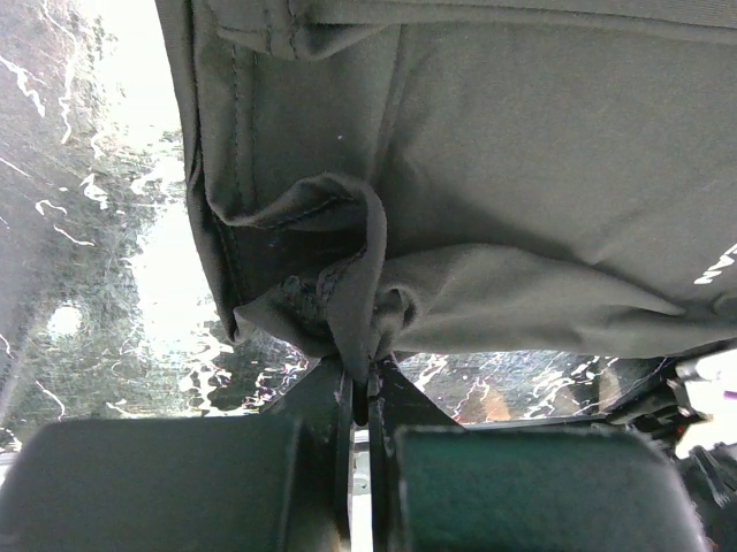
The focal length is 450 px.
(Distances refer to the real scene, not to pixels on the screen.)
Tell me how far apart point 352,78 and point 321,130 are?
20 millimetres

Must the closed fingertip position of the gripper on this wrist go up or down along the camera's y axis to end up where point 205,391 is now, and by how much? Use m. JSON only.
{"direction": "down", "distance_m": 0.046}

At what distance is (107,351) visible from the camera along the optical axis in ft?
0.70

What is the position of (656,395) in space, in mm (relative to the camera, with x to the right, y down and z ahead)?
(252, 101, 391)

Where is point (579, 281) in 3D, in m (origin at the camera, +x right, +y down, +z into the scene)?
(0.108, 0.000, 0.230)

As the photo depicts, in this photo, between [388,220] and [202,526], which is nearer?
[202,526]

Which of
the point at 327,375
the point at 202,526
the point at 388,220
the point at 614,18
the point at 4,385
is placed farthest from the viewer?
the point at 4,385

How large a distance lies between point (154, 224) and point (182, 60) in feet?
0.21

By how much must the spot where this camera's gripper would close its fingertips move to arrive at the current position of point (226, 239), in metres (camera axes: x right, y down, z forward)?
(-0.053, -0.035, 0.022)

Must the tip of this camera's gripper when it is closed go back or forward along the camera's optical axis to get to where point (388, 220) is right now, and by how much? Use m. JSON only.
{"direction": "forward", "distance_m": 0.033}

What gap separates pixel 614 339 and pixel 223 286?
0.805ft

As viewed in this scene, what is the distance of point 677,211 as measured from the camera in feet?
0.68

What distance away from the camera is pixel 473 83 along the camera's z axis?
0.14 m

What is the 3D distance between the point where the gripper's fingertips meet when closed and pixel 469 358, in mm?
155

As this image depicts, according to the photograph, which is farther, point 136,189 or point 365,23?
point 136,189

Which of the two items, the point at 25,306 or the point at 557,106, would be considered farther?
the point at 25,306

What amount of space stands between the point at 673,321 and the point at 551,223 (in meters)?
0.15

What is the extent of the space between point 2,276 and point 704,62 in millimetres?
264

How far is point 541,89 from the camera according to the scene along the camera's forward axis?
14.9 cm

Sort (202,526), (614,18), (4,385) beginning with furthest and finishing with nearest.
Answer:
(4,385) → (614,18) → (202,526)

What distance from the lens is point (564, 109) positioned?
15.7 cm

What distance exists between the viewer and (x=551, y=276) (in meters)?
0.22

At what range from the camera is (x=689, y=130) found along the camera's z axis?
0.568 ft

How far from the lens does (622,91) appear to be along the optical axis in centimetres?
15.5

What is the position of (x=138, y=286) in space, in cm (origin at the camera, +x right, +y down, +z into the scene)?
(-9.6, 0.3, 18.6)

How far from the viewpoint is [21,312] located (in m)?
0.18
